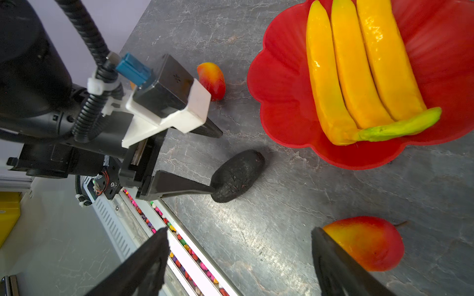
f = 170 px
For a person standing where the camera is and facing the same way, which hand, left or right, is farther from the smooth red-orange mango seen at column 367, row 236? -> left
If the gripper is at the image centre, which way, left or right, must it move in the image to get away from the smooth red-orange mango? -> left
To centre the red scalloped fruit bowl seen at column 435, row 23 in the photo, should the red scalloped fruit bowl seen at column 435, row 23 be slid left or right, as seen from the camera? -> left
